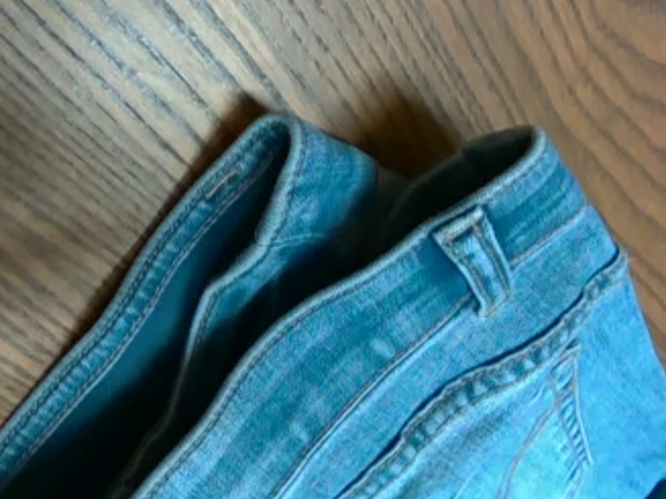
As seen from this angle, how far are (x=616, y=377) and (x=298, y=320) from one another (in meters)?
0.177

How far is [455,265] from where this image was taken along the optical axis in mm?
171

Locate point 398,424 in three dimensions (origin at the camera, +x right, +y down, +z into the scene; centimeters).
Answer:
(2.0, 5.4, 20.4)

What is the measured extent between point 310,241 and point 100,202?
0.052 m

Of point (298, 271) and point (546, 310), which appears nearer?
point (298, 271)

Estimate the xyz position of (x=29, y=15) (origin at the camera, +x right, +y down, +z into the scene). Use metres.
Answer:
(-0.061, -0.047, 0.129)

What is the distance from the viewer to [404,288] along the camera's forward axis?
16.8 cm

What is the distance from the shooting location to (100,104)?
14.3 centimetres

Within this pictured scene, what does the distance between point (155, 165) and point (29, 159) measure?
0.095 feet

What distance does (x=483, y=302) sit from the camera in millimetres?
186

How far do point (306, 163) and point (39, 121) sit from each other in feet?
0.193

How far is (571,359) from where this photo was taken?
0.790ft

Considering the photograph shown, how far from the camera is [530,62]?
20.9cm

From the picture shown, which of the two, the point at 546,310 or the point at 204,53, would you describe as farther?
the point at 546,310

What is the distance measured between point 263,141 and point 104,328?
0.198 feet

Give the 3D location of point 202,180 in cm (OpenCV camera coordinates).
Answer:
(-3.2, -1.7, 15.9)

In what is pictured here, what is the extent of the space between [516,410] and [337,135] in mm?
109

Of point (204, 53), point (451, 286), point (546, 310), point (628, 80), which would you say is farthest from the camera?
point (628, 80)

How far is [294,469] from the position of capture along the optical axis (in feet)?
0.572

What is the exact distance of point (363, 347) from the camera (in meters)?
0.173

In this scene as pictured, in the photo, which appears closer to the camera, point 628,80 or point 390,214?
point 390,214

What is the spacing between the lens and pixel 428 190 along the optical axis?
0.588ft

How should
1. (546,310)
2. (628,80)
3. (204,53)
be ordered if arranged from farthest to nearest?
(628,80) > (546,310) > (204,53)
